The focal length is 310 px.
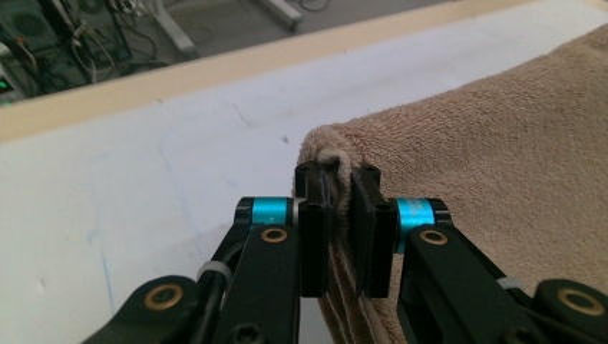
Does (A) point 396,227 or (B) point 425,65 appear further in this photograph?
(B) point 425,65

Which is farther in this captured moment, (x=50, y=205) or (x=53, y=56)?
(x=53, y=56)

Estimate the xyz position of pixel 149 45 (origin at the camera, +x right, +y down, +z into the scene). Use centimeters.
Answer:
(-70.4, -58.0, 141.0)

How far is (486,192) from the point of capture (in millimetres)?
162

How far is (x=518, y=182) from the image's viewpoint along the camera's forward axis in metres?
0.165

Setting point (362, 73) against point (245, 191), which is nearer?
point (245, 191)

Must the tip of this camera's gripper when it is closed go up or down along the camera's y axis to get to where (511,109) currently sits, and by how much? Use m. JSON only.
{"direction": "up", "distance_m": 0.039}

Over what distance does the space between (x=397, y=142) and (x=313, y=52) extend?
0.814 feet

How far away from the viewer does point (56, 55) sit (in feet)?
3.753

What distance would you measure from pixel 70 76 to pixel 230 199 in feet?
4.478

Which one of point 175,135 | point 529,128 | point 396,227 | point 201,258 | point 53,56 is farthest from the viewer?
point 53,56

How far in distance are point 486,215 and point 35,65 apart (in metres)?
1.476

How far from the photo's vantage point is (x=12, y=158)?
9.18 inches

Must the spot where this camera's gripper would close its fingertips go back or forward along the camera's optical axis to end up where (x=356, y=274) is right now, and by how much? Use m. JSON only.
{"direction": "back", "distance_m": 0.028}

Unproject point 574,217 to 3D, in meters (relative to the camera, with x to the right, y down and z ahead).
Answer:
(0.151, 0.025, 0.173)

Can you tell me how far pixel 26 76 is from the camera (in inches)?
43.46

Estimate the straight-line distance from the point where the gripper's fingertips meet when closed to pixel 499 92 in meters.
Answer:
0.111

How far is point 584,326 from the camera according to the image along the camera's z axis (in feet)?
0.163

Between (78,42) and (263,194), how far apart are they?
1378 millimetres

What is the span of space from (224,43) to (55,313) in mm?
1466

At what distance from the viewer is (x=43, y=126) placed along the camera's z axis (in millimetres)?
255

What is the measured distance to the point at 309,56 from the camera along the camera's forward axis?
0.338 metres

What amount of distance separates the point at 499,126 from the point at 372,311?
0.398ft

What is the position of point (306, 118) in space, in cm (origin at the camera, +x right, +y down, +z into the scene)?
(0.2, -4.8, 27.5)

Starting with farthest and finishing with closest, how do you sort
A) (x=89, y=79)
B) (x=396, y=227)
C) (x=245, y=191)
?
1. (x=89, y=79)
2. (x=245, y=191)
3. (x=396, y=227)

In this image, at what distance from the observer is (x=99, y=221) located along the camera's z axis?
0.204 metres

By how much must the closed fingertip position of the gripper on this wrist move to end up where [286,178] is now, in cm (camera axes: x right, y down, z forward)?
(-2.3, -0.3, 12.0)
